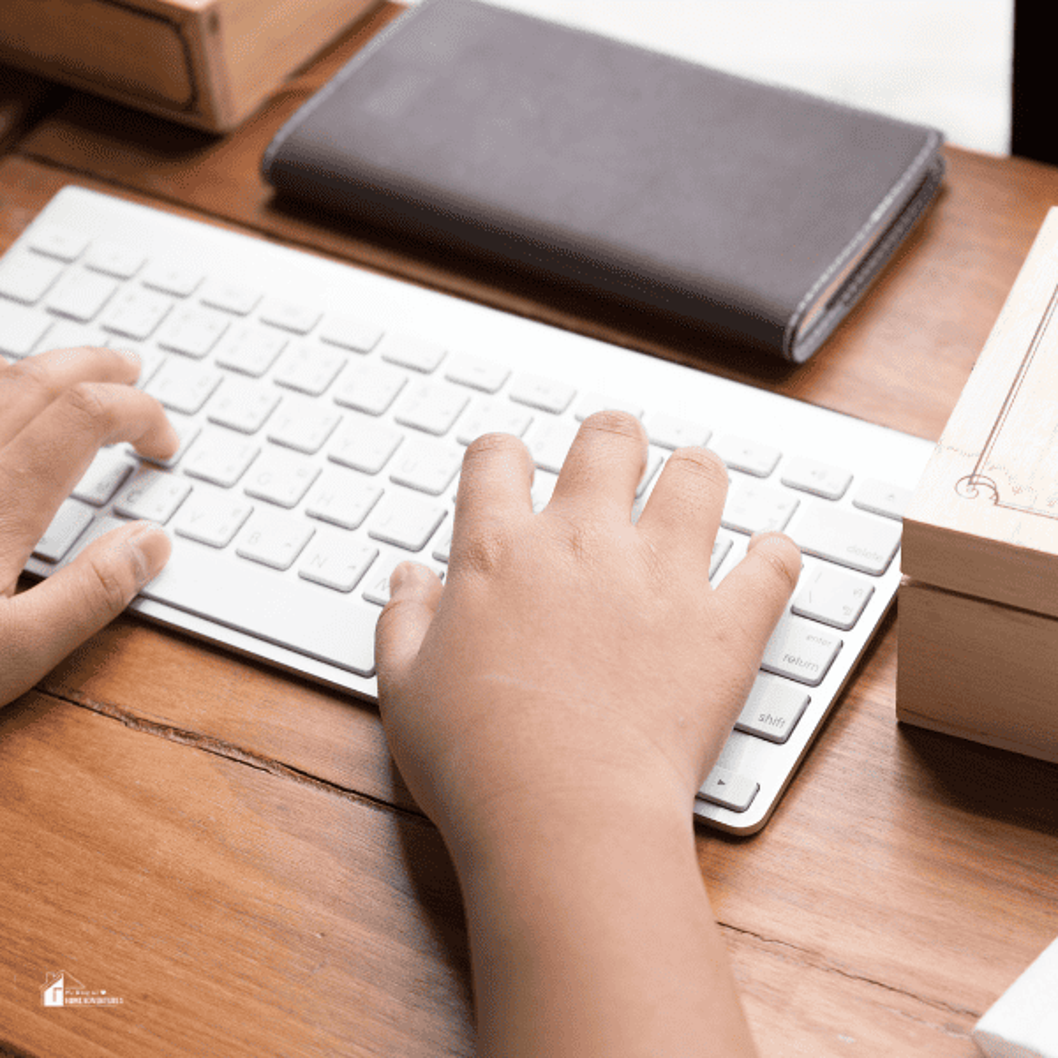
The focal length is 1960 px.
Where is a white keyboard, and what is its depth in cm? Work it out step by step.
Pixel: (388, 441)
Opposite edges: (0, 328), (889, 596)
Apparent size = sqrt((889 - 0)**2 + (596 - 328)**2) = 929 px
True size ~ 26.0 cm
Depth = focal length * true size / apparent size = 1960 * 26.0 / 929 = 54.9 cm
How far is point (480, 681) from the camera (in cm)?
46.1
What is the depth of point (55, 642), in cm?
50.9
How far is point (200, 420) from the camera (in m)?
0.562
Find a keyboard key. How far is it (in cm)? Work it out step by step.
Pixel: (272, 619)
Opposite edges: (163, 570), (372, 644)
Apparent size = sqrt((372 - 163)**2 + (644 - 570)**2) = 222 px
True size ~ 5.9 cm
Depth = focal length * true size / apparent size = 1960 * 5.9 / 222 = 52.1 cm
